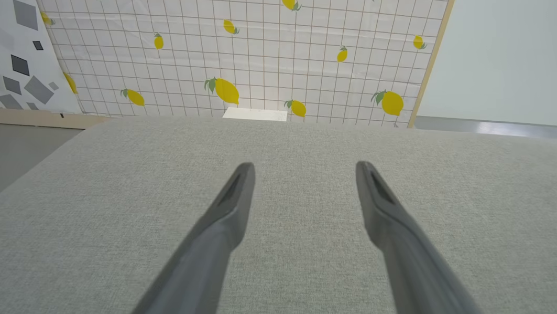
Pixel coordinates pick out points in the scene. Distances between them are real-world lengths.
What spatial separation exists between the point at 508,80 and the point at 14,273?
1432mm

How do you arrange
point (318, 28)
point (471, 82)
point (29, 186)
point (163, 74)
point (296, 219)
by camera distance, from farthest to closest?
point (471, 82)
point (163, 74)
point (318, 28)
point (29, 186)
point (296, 219)

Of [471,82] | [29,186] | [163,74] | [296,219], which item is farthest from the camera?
[471,82]

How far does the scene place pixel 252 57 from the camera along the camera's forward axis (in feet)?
2.718

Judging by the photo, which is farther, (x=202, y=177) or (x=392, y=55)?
(x=392, y=55)

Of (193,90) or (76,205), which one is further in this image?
(193,90)

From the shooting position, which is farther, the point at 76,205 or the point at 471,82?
the point at 471,82

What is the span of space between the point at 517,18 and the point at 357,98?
66.3 centimetres

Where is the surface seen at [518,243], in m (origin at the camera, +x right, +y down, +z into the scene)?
(0.223, 0.081, 0.218)

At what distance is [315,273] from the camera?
19.9cm

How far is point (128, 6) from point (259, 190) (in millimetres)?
817

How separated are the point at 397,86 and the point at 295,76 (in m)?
0.350

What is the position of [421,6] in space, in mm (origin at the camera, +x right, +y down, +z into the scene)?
(415, -440, 699)

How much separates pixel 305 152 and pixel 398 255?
271 millimetres

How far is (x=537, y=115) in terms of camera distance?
40.58 inches

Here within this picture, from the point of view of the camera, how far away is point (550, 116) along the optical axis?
102.8cm

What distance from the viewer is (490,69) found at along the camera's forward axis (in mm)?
940

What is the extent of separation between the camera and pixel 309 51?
31.55 inches

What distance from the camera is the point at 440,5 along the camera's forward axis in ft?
2.273

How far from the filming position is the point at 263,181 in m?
0.284

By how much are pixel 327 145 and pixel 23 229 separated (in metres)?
0.333

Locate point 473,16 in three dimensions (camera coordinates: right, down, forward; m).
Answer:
(0.700, -0.504, 0.843)

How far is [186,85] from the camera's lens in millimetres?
906
